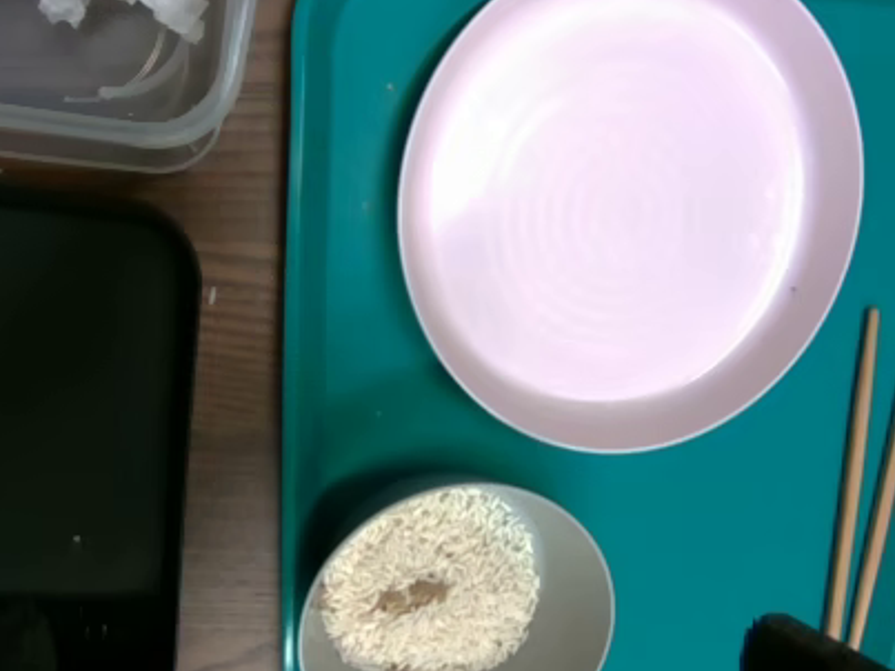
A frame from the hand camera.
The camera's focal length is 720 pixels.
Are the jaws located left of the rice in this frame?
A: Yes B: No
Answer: A
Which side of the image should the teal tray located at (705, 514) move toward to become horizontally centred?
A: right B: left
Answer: B
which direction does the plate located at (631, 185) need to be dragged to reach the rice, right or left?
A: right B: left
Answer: B
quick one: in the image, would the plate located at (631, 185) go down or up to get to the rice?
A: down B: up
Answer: A
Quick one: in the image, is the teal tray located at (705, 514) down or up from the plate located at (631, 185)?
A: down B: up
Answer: A
